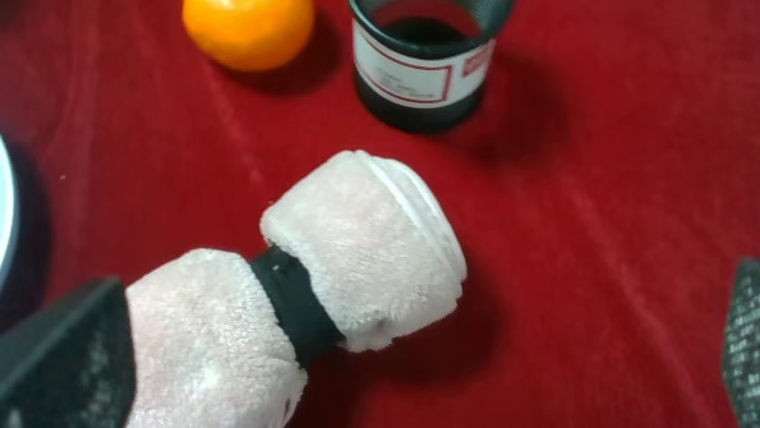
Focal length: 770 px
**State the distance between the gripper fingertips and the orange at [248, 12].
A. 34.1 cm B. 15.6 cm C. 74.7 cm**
A

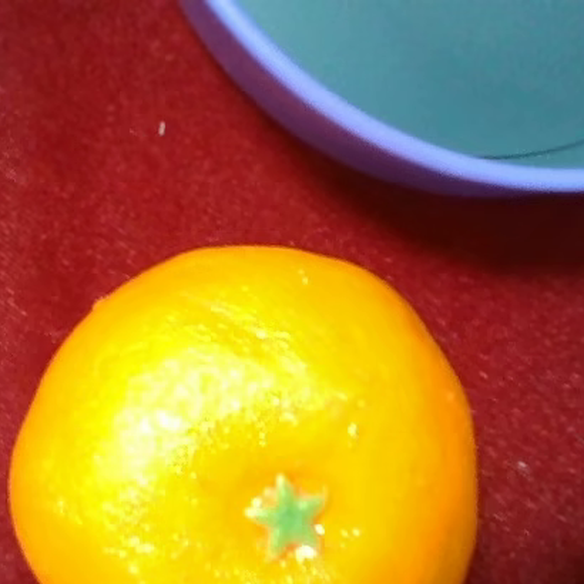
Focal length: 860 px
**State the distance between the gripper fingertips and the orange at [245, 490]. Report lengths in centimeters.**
1.3 cm

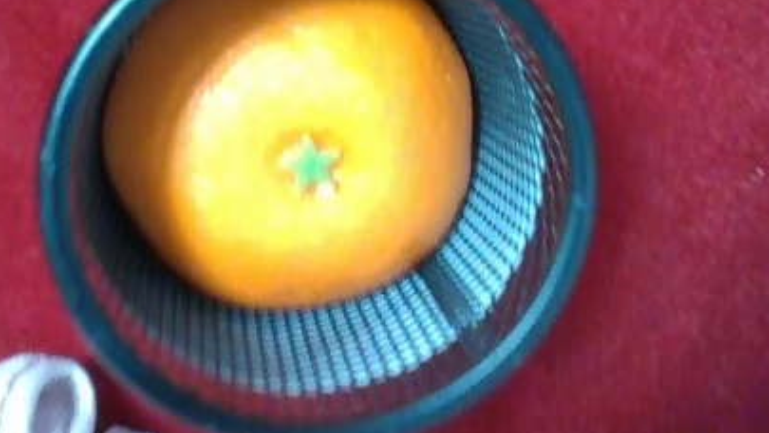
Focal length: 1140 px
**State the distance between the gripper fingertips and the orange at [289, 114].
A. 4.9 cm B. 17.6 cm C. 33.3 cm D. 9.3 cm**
D

